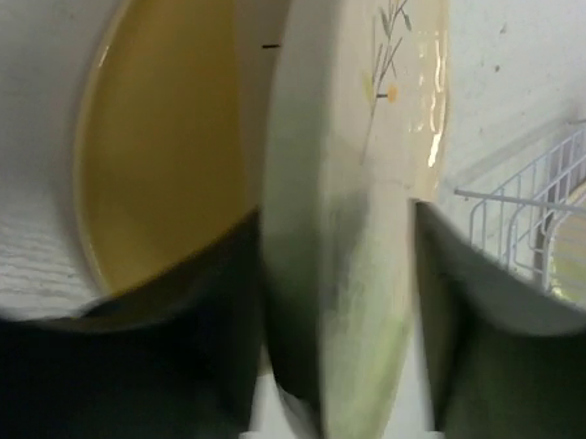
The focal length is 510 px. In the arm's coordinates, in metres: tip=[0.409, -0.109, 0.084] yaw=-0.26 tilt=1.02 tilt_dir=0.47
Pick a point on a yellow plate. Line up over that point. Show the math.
Yellow plate: pixel (167, 150)
Going straight down, the gripper lands at: (208, 192)
Error right in the image ≈ -0.015 m
Error up in the image ≈ 0.019 m
Image right, in the arm's axes = (cos(yaw), sin(yaw)) = (cos(-0.26), sin(-0.26)) = (0.966, -0.257)
Image up, in the arm's axes = (-sin(yaw), cos(yaw)) = (0.257, 0.966)
Move = error right · image right + error up · image up = -0.015 · (0.966, -0.257) + 0.019 · (0.257, 0.966) = (-0.010, 0.022) m
New position = tip + move = (0.409, -0.109) + (-0.010, 0.022) = (0.399, -0.087) m
Length of the move = √((-0.010)² + 0.022²) = 0.024 m
Lined up to begin with (within 0.02 m)? 0.024 ≥ 0.02, so no
